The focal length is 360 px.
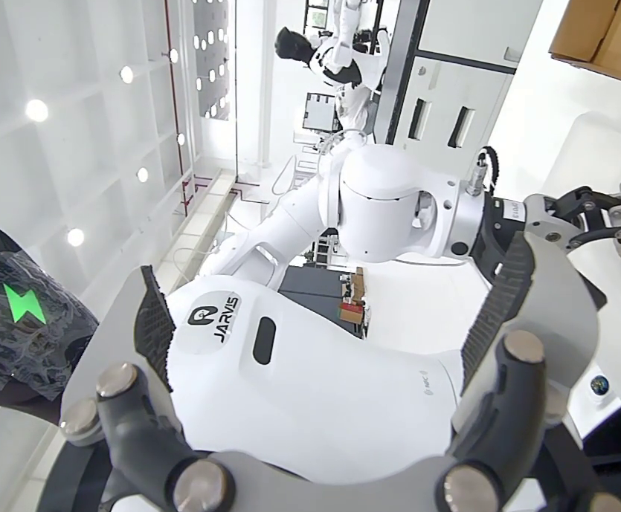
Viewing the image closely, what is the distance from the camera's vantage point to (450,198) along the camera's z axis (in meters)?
0.297

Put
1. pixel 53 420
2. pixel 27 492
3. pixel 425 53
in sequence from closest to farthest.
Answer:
pixel 53 420
pixel 425 53
pixel 27 492

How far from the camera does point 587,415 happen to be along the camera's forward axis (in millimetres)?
835

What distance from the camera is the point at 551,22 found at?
605 mm

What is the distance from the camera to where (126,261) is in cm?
537.3

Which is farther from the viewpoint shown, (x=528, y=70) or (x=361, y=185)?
(x=528, y=70)

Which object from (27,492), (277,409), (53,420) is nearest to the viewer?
(277,409)

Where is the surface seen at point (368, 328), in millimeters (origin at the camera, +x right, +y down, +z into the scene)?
(640, 893, 4308)

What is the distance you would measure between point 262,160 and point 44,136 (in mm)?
3540

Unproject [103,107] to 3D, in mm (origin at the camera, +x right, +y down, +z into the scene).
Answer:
(-2628, -1852, 4579)

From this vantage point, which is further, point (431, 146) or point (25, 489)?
point (25, 489)

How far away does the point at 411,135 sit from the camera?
3.344 ft

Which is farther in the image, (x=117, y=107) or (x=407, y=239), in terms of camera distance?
(x=117, y=107)

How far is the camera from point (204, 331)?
15.98 inches

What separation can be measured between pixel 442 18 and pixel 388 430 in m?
0.955

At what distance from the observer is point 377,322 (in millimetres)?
4167

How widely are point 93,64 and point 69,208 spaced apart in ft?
5.732

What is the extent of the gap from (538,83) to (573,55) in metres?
0.154

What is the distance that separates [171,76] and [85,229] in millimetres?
2935

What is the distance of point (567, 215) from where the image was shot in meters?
0.279

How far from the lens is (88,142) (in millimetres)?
4466

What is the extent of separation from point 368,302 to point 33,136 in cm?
408.4

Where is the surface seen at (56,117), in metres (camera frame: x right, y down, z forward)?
(-2.773, -1.502, 3.973)
